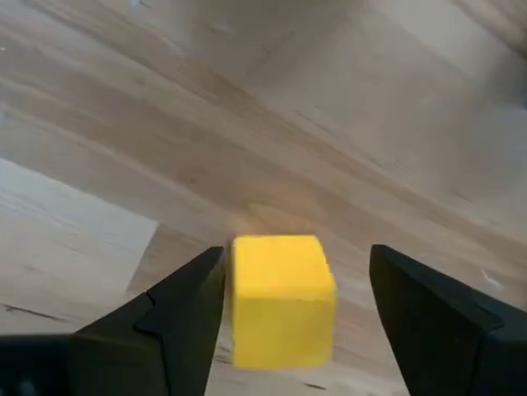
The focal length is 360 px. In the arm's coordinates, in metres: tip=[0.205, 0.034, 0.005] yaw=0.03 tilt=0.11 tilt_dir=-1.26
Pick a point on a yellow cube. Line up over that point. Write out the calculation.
Yellow cube: pixel (281, 297)
Where the gripper would land: (302, 259)
Offset right in the picture ≈ -0.008 m
Offset up in the picture ≈ -0.001 m
Picture right, in the arm's axes = (cos(yaw), sin(yaw)) = (cos(0.03), sin(0.03)) = (1.000, 0.030)
Picture up, in the arm's axes = (-sin(yaw), cos(yaw)) = (-0.030, 1.000)
Move = offset right × picture right + offset up × picture up = -0.008 × (1.000, 0.030) + (-0.001) × (-0.030, 1.000) = (-0.008, -0.001) m
New position = tip + move = (0.205, 0.034) + (-0.008, -0.001) = (0.197, 0.033) m
Length of the move = √((-0.008)² + (-0.001)²) = 0.008 m
Lined up before the move (within 0.02 m)? 0.008 < 0.02, so yes
